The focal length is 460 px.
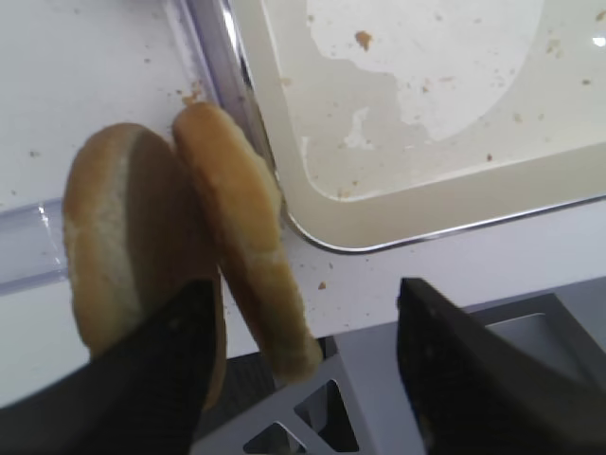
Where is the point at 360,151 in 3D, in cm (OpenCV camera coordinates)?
(2.2, -2.1, 18.1)

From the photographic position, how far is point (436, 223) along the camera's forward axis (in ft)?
0.572

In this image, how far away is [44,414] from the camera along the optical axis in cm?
6.2

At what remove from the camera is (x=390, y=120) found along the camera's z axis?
176mm

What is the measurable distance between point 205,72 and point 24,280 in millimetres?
119

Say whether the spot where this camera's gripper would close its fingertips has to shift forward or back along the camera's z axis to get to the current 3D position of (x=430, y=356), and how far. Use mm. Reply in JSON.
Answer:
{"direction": "back", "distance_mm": 26}

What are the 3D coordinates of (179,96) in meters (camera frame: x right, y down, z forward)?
(-0.045, -0.040, 0.170)

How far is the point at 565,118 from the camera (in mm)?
181

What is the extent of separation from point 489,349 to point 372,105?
0.111 meters

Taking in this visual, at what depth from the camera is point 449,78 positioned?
0.171 m

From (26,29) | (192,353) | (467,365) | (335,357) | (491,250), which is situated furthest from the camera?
(335,357)

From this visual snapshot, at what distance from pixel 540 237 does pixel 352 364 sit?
0.958 ft

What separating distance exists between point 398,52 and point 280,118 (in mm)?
48

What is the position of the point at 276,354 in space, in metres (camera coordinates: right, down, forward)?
(-0.007, 0.037, 0.116)

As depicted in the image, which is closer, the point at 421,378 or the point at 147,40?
the point at 421,378

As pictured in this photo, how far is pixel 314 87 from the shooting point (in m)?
0.169

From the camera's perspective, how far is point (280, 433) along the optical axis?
324 mm

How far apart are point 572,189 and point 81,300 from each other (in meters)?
0.166

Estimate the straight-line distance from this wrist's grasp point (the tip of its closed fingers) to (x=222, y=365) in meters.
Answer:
0.036

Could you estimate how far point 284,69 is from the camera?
16.5 centimetres

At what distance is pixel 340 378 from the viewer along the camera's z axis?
43.6 centimetres

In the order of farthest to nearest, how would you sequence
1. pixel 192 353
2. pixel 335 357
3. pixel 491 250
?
pixel 335 357 → pixel 491 250 → pixel 192 353

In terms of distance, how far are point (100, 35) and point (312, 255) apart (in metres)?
0.117

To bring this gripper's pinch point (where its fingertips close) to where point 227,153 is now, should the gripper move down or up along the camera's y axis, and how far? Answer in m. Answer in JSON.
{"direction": "up", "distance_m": 0.041}

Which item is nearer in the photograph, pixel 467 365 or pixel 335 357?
pixel 467 365

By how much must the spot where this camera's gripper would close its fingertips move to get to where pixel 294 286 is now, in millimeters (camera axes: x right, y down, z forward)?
(-3, -9, -14)

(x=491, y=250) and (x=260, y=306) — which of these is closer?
(x=260, y=306)
